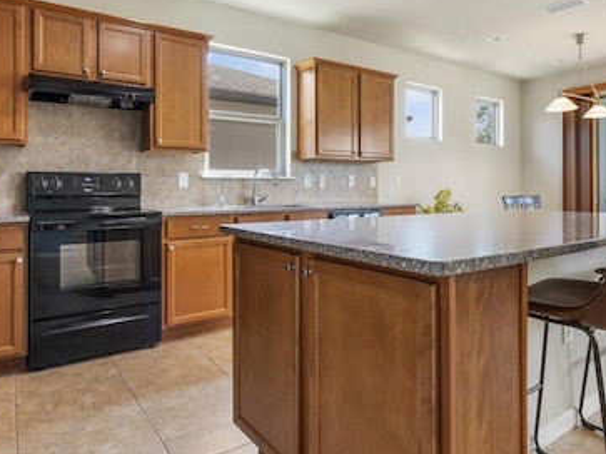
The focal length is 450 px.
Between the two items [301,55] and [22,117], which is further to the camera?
[301,55]

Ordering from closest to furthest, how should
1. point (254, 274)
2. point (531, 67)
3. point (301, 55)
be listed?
point (254, 274) < point (301, 55) < point (531, 67)

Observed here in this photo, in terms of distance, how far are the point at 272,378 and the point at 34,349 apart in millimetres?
1940

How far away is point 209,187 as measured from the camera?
160 inches

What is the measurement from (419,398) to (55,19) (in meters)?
3.25

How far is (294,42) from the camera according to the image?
4477 mm

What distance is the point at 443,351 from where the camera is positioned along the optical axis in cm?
105

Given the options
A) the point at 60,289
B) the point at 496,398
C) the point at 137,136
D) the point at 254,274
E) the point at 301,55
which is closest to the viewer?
the point at 496,398

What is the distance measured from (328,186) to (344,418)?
143 inches

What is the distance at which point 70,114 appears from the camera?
337 centimetres

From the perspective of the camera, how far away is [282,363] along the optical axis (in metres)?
1.59

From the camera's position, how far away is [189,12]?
3835 millimetres

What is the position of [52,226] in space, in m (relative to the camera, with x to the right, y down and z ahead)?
(-1.53, -0.02, 2.85)

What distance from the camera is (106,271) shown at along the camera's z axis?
308 cm

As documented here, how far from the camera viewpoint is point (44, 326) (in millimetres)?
2889

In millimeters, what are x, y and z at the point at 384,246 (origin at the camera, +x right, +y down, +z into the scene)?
(234, 49, 1274)

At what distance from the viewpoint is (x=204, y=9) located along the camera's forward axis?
3906 mm

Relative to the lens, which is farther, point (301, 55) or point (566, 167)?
point (566, 167)

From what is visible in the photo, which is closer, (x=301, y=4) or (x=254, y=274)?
(x=254, y=274)

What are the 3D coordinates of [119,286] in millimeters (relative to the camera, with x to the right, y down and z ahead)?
(-1223, 380, 3125)

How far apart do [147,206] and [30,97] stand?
112cm

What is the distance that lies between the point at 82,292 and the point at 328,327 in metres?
2.20

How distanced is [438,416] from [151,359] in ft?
7.88
